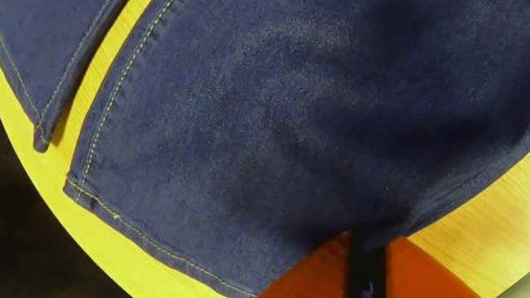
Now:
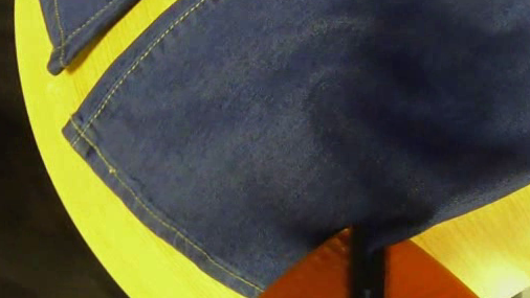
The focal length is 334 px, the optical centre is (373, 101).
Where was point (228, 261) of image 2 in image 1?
[239, 281]
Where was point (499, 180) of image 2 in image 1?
[470, 157]
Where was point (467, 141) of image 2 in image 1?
[425, 124]
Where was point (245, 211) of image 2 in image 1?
[238, 233]
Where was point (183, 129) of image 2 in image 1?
[162, 169]
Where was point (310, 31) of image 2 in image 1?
[241, 51]
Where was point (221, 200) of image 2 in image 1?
[215, 227]
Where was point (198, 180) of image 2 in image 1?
[190, 213]
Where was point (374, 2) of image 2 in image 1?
[293, 5]
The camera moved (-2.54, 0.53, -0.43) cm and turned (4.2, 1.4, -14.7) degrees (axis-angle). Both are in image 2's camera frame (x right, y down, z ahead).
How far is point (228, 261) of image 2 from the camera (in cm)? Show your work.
Same point in image 1: (239, 281)
Lens distortion: too large to triangulate
Depth by eye ≈ 12.6 cm
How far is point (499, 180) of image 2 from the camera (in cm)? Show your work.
Same point in image 1: (470, 157)
Lens distortion: too large to triangulate
Depth by eye ≈ 12.7 cm
